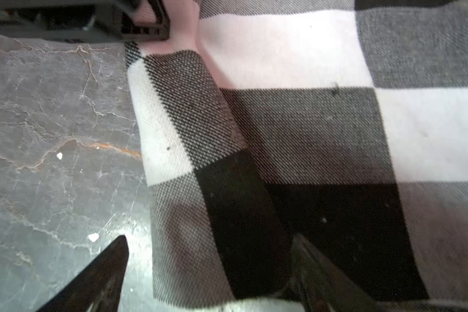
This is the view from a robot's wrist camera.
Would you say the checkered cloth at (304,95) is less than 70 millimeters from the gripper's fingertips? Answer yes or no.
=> No.
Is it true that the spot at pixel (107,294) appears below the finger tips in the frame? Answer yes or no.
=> Yes.
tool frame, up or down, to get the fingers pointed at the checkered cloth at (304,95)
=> Up.
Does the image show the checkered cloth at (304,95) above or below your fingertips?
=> Above.
